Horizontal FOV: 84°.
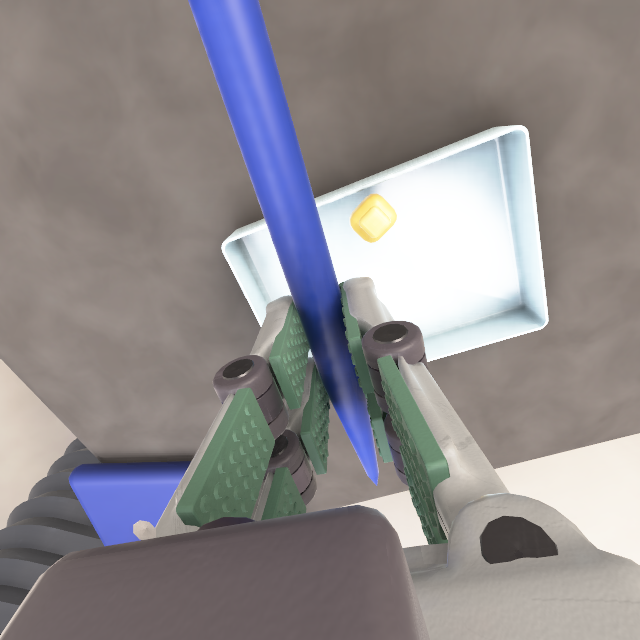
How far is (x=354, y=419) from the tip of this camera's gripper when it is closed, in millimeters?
31

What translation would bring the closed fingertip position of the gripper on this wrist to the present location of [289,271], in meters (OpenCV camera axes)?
(-0.016, -0.033, -0.014)

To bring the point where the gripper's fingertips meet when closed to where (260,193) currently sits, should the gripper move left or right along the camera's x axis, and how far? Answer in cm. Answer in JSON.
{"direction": "left", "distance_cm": 2.4}

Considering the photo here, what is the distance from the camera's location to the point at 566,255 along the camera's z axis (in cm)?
23.0

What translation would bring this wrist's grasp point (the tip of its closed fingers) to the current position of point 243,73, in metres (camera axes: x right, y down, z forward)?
(-0.026, -0.082, -0.041)

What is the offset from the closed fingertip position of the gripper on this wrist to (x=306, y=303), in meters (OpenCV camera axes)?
(-0.011, -0.023, -0.010)

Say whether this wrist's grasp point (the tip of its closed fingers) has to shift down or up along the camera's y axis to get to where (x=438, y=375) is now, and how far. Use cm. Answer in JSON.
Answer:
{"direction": "down", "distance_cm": 2.6}

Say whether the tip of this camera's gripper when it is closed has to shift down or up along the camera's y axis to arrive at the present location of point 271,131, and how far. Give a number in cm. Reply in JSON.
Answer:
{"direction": "up", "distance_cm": 7.0}

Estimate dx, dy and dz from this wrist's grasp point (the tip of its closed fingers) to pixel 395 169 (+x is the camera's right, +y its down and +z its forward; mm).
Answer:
(36, -99, 59)

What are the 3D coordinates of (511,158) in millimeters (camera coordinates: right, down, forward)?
(105, -89, 194)

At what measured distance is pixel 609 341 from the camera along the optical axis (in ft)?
0.845

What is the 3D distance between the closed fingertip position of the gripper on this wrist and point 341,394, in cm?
1.5

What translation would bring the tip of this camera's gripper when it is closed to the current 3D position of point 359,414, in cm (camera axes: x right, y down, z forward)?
(1.1, 2.3, 1.4)

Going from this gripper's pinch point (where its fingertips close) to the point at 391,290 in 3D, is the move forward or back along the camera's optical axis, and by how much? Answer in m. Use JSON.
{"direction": "forward", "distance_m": 0.107}

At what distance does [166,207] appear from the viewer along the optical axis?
0.732ft

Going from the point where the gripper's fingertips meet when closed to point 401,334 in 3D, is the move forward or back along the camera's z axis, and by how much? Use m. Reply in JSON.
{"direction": "back", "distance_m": 0.045}

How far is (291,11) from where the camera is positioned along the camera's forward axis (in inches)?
7.00

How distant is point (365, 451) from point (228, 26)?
158mm
